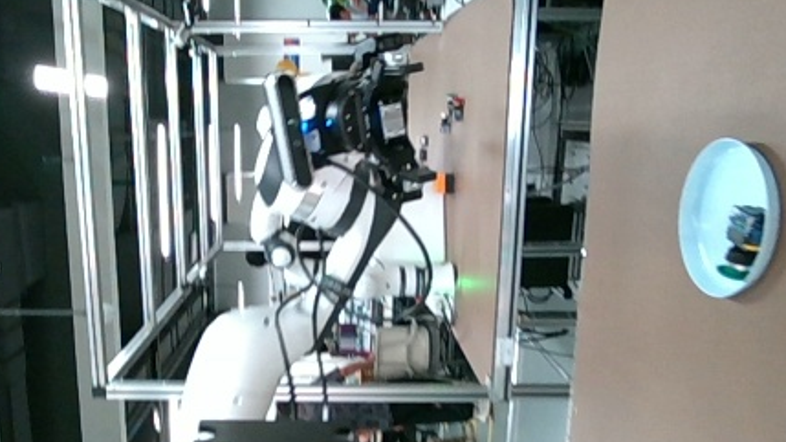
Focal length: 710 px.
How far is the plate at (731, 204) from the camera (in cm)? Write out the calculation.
Physical size ≈ 18.0 cm
Opposite edges: (718, 298), (740, 142)
Size in the image = √((740 − 718)² + (298 − 142)²) = 158 px
Distance = focal length × physical size ÷ size in the image = 710 × 18.0 ÷ 158 = 80.9 cm
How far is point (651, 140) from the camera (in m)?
1.046
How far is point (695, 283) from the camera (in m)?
0.914
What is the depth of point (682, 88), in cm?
95.4
